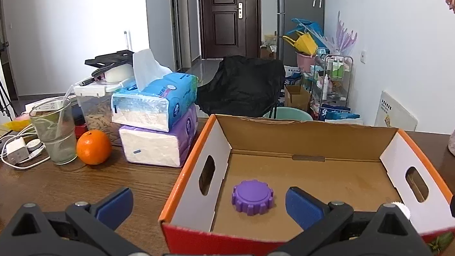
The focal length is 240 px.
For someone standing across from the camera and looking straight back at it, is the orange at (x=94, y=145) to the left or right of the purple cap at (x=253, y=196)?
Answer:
Right
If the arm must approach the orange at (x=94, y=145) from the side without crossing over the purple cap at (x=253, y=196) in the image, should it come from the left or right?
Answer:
Left
